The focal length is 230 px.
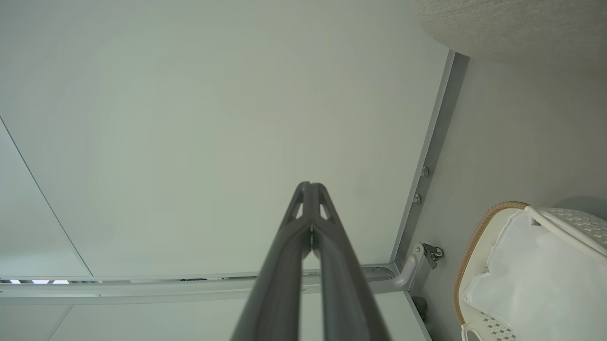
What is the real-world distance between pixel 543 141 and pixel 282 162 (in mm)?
579

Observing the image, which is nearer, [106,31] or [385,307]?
[106,31]

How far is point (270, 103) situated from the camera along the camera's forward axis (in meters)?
0.603

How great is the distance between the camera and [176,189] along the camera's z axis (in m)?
0.683

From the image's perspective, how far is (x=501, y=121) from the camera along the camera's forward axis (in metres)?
0.511

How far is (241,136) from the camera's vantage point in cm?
63.3

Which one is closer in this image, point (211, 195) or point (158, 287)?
point (211, 195)

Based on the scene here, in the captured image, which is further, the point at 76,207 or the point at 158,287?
the point at 158,287

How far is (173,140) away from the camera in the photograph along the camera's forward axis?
615mm

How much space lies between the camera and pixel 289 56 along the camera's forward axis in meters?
0.555

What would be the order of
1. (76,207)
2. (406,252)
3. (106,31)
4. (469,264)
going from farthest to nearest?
1. (406,252)
2. (76,207)
3. (106,31)
4. (469,264)

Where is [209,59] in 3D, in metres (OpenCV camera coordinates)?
(-0.219, -0.260, 0.541)

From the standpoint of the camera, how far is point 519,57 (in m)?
0.222

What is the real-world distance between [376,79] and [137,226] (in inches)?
32.89

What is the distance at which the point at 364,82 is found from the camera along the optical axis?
1.949 feet

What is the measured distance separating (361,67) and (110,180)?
751mm

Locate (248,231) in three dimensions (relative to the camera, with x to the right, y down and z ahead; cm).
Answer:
(-18.3, 21.1, 78.6)

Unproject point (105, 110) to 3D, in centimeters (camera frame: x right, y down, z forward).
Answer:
(-49.0, -14.8, 55.8)

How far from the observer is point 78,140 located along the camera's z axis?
0.586 m

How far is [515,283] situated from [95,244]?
113.5cm

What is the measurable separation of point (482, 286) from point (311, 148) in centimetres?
49.4

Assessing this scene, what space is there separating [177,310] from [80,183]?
48.5cm

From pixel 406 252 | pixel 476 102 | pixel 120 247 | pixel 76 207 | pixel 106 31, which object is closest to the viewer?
pixel 106 31
